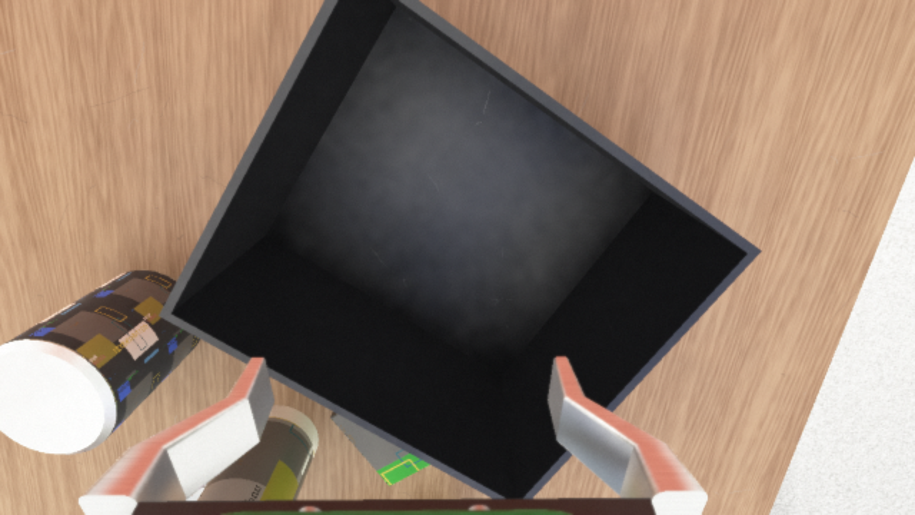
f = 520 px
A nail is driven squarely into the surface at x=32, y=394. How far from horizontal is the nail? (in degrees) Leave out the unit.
90
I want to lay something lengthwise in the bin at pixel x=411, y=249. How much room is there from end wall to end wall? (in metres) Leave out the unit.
0.20
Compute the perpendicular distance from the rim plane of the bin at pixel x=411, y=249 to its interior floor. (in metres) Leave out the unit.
0.12
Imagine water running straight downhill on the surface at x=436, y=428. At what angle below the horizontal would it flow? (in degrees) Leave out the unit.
90
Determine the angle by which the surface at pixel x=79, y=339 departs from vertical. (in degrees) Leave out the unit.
0
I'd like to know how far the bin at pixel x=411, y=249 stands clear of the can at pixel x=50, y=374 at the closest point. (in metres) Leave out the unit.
0.07
